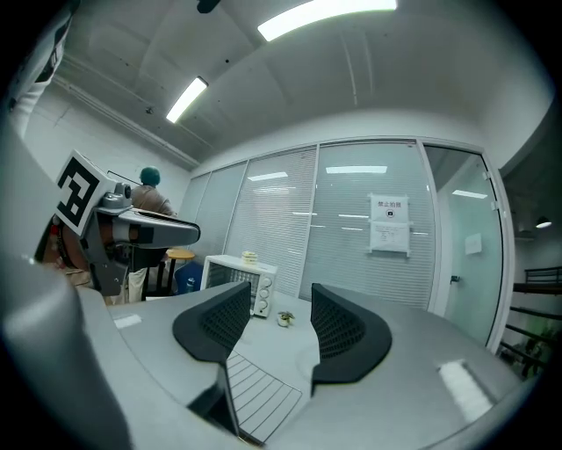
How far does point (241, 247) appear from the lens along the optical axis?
59.92 inches

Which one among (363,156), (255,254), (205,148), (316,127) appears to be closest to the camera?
(255,254)

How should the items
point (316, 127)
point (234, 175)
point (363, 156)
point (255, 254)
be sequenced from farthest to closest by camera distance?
point (234, 175) > point (316, 127) > point (363, 156) > point (255, 254)

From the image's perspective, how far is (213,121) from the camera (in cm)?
237.4

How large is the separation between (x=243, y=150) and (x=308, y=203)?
1623 mm

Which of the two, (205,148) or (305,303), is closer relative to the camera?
(305,303)

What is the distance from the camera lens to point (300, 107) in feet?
5.739

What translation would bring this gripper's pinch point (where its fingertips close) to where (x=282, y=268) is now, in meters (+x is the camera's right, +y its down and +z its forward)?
(0.010, 0.399, 1.098)

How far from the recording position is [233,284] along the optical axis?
0.091m

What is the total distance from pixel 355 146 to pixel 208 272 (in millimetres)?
1683

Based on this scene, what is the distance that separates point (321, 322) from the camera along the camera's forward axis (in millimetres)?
79

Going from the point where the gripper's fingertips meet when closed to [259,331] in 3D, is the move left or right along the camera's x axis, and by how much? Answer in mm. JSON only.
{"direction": "left", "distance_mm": 97}

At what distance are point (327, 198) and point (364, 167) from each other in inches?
18.46

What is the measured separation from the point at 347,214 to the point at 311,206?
13.23 inches

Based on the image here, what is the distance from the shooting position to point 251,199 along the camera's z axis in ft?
5.433

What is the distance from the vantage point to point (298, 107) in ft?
5.836

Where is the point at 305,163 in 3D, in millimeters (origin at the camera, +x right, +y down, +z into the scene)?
(262, -651, 1420)

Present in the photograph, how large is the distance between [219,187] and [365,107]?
247.3 cm

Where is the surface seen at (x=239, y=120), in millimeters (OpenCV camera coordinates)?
(-944, -2201, 2447)

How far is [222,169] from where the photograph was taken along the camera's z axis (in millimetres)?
2277

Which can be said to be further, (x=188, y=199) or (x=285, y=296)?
(x=188, y=199)

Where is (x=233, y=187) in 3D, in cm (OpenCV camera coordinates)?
(-74.8, -50.3, 192.7)

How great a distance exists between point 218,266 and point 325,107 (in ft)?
7.538

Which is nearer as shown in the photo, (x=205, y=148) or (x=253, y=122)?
(x=253, y=122)

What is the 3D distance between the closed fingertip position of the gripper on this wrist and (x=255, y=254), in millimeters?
743

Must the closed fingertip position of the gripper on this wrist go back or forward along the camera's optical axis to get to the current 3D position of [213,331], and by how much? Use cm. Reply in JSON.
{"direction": "back", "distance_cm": 5.2}

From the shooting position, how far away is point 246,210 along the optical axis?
1.643m
